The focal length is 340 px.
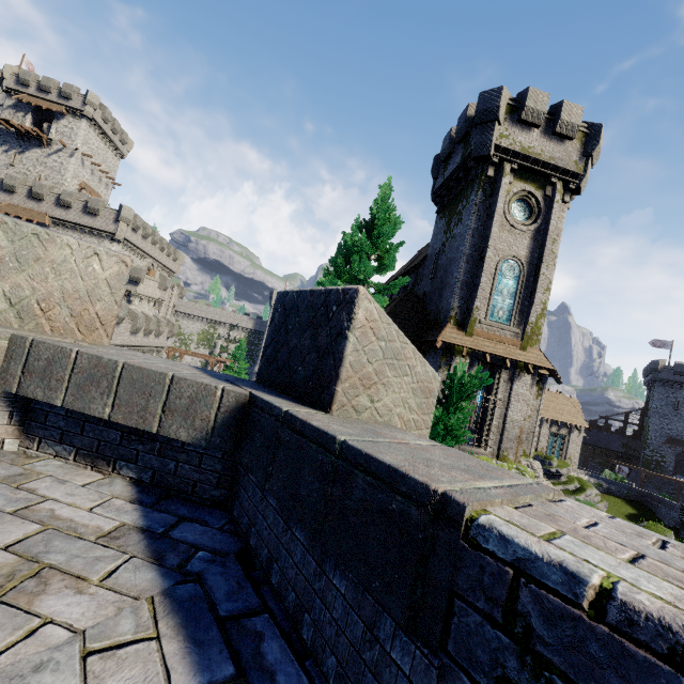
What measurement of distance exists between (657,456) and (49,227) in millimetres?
89664

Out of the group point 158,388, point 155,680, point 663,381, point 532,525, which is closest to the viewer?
point 532,525

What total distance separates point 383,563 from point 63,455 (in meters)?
3.13

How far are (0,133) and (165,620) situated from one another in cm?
6766

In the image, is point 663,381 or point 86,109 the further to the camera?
point 663,381

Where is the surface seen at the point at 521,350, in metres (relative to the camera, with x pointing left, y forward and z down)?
(-10.13, 19.34, 0.45)

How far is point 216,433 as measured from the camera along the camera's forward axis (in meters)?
2.72

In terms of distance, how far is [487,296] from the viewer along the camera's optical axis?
63.2ft

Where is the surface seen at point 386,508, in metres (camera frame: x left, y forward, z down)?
(-0.19, 1.47, 0.71)

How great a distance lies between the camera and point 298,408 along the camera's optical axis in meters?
2.42

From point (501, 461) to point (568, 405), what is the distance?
93.3 ft

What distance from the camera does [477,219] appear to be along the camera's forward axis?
63.9 ft

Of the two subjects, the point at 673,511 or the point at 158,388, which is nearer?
the point at 158,388

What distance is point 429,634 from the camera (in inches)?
47.6

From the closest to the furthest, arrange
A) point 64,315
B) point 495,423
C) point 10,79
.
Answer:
point 64,315 < point 495,423 < point 10,79

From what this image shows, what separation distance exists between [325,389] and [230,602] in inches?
53.9

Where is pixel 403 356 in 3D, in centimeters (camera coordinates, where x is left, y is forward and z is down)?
(-52, 288, 12)

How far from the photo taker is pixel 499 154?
1912cm

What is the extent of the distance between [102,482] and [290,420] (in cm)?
192

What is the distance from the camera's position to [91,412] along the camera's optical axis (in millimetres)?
2848

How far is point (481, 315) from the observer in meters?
19.2

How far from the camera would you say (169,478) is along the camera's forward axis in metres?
2.97

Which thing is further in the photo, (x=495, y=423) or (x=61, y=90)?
(x=61, y=90)
